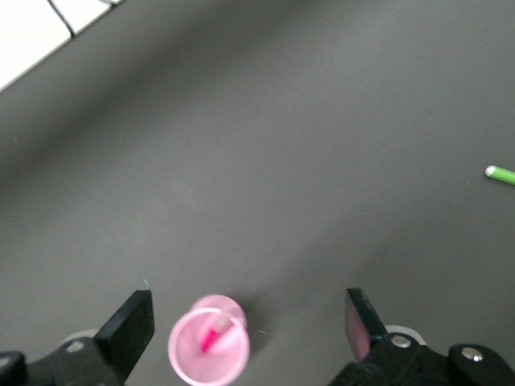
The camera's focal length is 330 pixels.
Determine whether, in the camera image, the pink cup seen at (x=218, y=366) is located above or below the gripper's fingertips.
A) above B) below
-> B) below
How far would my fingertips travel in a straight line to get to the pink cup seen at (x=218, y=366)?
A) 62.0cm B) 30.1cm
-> B) 30.1cm
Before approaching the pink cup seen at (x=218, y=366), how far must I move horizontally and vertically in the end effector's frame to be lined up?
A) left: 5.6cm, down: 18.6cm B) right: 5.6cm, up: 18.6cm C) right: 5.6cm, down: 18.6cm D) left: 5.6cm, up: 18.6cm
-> A) left: 5.6cm, down: 18.6cm
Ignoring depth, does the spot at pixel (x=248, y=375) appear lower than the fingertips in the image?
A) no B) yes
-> B) yes
